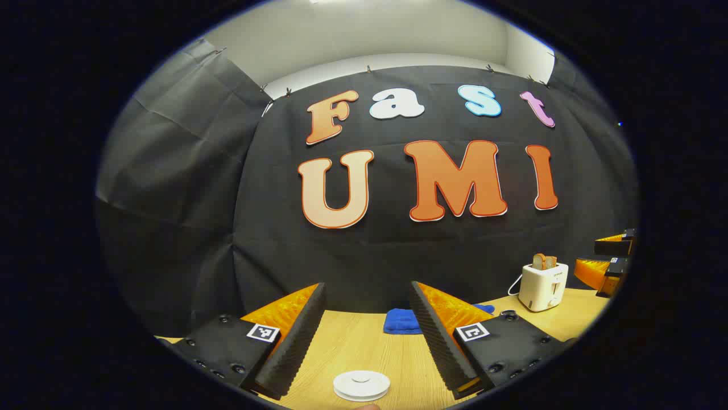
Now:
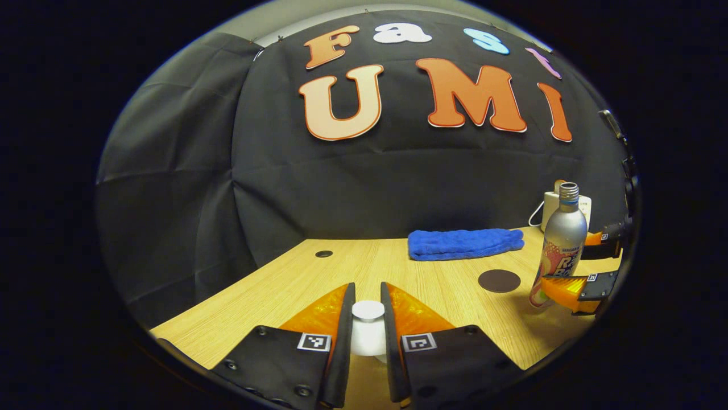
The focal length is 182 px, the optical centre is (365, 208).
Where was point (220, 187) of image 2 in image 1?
[221, 248]
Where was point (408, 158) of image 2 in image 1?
[390, 247]
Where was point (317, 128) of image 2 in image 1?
[311, 214]
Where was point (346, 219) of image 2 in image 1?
[332, 295]
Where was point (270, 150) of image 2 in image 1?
[269, 225]
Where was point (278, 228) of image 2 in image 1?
[271, 293]
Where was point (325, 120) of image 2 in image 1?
[318, 207]
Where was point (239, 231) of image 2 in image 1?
[235, 289]
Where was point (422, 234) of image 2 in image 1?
[398, 312]
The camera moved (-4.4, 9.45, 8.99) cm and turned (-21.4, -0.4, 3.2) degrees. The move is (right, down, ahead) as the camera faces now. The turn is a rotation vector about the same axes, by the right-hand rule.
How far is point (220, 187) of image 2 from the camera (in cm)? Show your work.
In image 1: (221, 248)
Lens distortion: too large to triangulate
Depth by eye ~ 54.1 cm
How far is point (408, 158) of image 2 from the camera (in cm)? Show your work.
In image 1: (390, 247)
Lens distortion: too large to triangulate
Depth by eye ~ 54.8 cm
